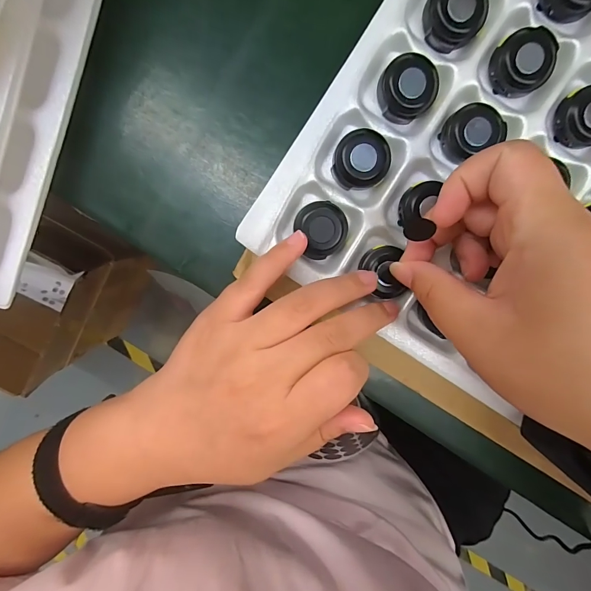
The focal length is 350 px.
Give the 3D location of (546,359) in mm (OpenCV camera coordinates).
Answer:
(86, 22, 120)

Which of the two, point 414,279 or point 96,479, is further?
point 96,479

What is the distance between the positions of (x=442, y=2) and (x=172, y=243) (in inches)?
7.31

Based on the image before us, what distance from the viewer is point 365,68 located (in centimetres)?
17.9

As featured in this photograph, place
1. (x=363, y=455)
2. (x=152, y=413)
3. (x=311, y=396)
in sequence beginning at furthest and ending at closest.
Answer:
(x=363, y=455)
(x=152, y=413)
(x=311, y=396)

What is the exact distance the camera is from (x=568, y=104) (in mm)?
184

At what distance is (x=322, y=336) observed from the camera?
0.164 metres

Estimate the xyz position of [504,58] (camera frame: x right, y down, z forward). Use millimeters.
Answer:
(106, -120, 177)

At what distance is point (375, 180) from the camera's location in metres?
0.186

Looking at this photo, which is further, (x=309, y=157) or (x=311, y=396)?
(x=309, y=157)

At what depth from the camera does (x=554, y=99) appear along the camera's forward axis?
0.182 meters

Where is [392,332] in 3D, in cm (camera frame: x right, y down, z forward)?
(5.6, 2.1, 20.2)

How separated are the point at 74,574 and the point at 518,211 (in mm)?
258

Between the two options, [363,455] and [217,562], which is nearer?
[217,562]

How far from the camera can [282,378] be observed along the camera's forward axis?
15.6 centimetres

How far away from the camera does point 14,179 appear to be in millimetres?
175

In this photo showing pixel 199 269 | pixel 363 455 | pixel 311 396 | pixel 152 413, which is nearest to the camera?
pixel 311 396

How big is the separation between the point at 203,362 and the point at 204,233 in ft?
0.259

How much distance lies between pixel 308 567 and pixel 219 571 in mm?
51

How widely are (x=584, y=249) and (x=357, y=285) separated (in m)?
0.093

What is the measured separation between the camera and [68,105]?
0.176 m

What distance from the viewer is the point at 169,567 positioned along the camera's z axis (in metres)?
0.176

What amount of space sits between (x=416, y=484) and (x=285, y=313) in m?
0.279
